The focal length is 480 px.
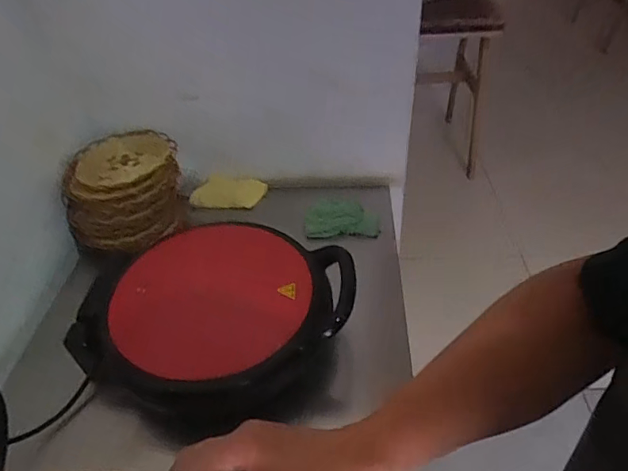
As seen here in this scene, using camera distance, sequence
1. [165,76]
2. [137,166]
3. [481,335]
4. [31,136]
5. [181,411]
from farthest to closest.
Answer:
[31,136] → [137,166] → [165,76] → [181,411] → [481,335]

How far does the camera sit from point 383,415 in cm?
32.8

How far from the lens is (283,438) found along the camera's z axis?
31.5cm

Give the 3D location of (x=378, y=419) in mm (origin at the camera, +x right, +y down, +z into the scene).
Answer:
(44, 126, 325)

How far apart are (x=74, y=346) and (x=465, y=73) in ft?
6.573

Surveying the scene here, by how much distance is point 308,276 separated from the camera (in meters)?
0.692

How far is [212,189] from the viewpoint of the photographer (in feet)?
3.144

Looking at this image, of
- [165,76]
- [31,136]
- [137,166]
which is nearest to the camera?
[165,76]

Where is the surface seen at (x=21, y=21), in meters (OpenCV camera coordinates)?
(-0.485, -0.355, 0.787)

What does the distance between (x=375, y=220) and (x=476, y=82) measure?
158.9cm

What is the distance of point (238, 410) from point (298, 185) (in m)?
0.523

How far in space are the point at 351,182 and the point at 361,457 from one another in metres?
0.752

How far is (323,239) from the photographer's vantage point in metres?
0.896

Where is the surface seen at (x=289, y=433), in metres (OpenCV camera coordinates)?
(-0.016, 0.133, 0.319)

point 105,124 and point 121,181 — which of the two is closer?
point 121,181

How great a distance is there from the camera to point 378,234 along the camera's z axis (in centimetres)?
89.6

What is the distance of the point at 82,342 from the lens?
25.61 inches

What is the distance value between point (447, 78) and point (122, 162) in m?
1.727

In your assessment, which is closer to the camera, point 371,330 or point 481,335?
point 481,335

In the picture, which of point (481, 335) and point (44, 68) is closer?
point (481, 335)

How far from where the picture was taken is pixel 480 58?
200.6 centimetres

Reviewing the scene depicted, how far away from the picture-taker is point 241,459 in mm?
302

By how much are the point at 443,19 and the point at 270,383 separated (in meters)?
1.350
